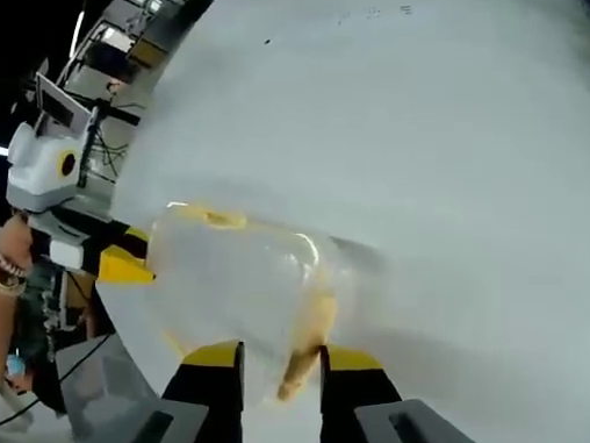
3D distance between point (251,329) and point (382,188):
15.9 cm.
point (382,188) depth:
17.7 cm.
point (206,205) depth beyond point (309,174):
7.0 cm.
measured depth of point (308,98):
23.6 cm.
point (251,329) or point (424,385) farther away:
Point (251,329).
distance between point (424,385) and point (308,98):
27.5 cm.
point (324,264) distance to camera:
18.3 cm.
